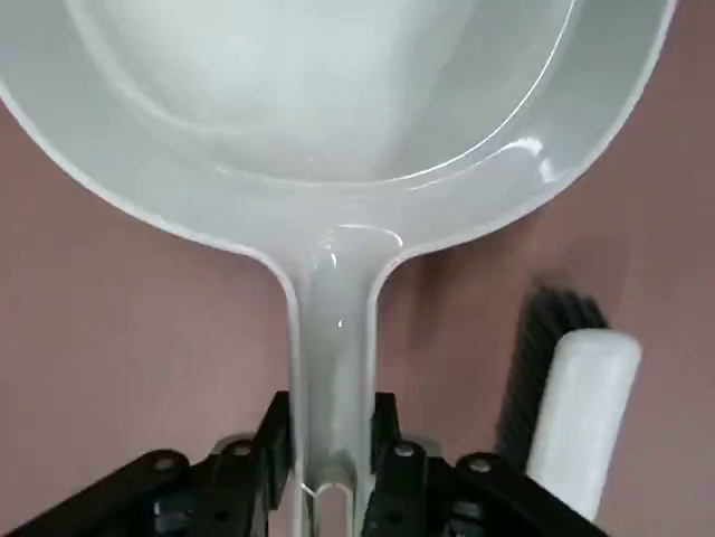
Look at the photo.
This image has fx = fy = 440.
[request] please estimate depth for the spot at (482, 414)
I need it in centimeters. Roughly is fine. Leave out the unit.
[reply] 26
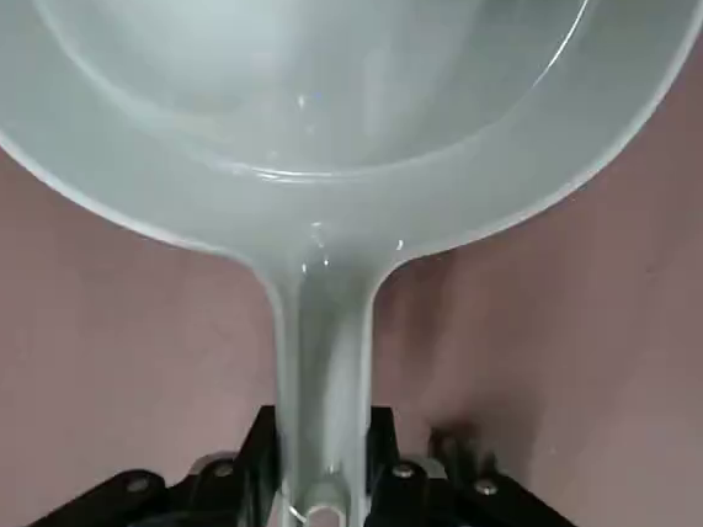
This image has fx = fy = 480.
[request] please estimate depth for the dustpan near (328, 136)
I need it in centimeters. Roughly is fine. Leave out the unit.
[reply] 18
